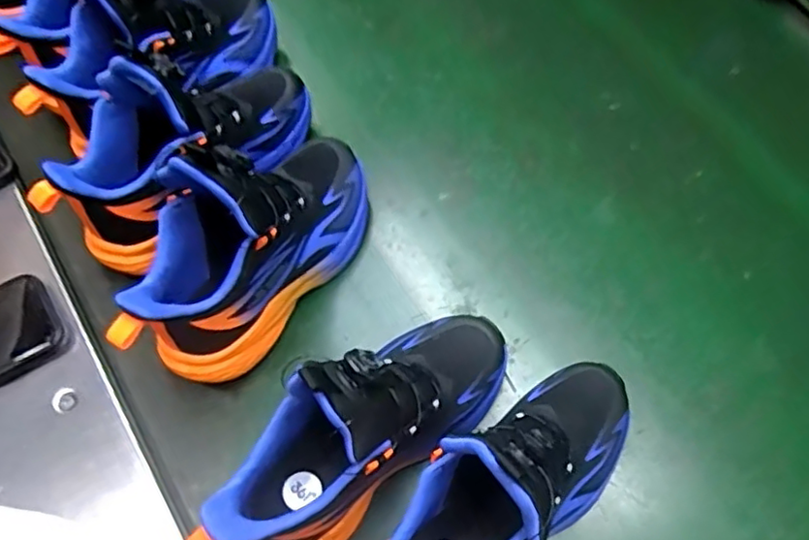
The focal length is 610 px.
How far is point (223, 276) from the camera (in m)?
0.43
